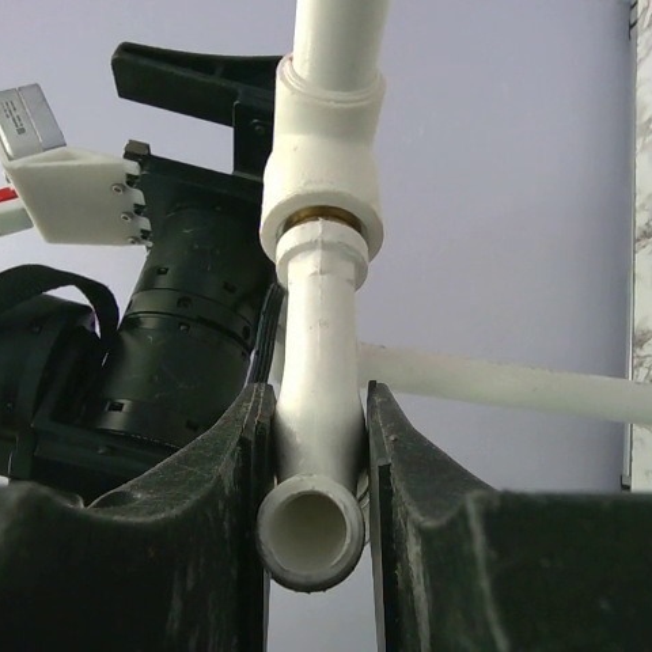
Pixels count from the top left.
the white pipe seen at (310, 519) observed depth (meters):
0.108
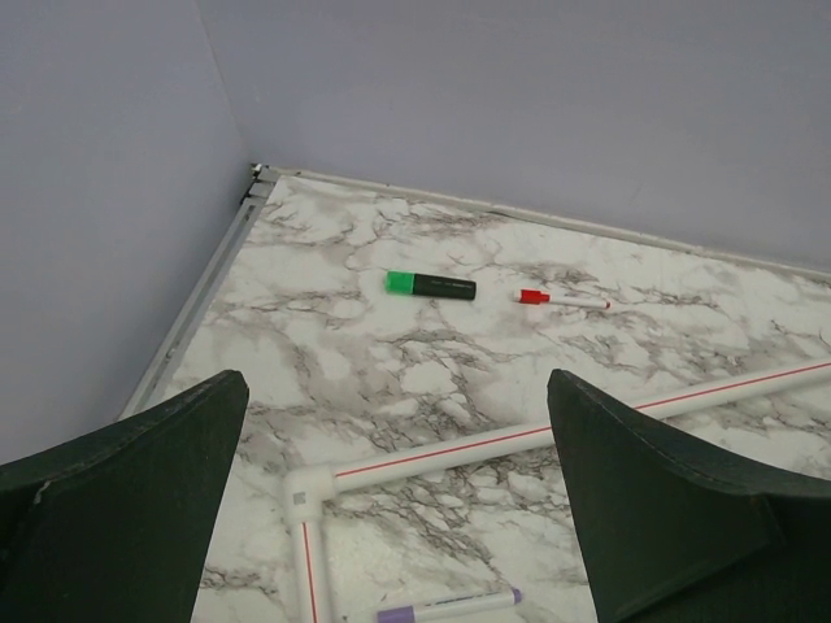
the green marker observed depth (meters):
0.590
